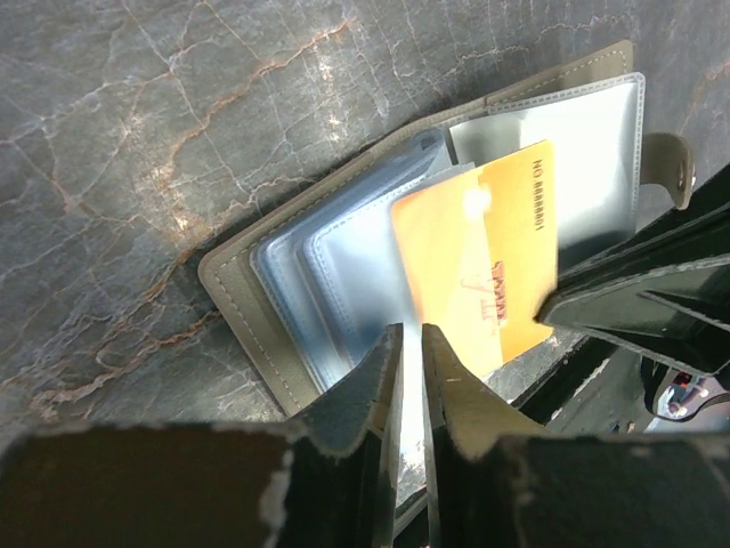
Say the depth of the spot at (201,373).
~130 mm.
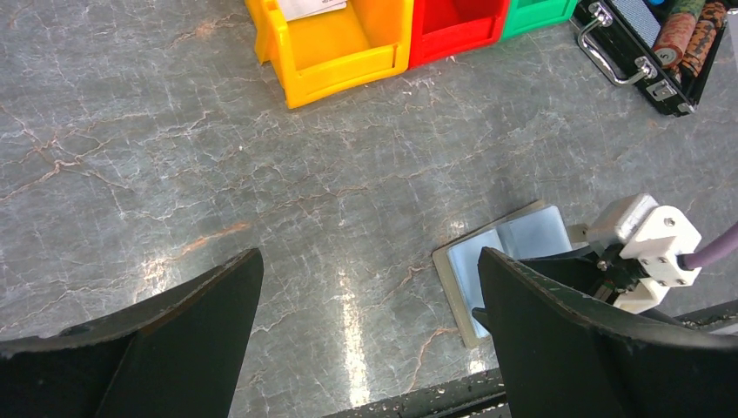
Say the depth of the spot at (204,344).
~97 mm.
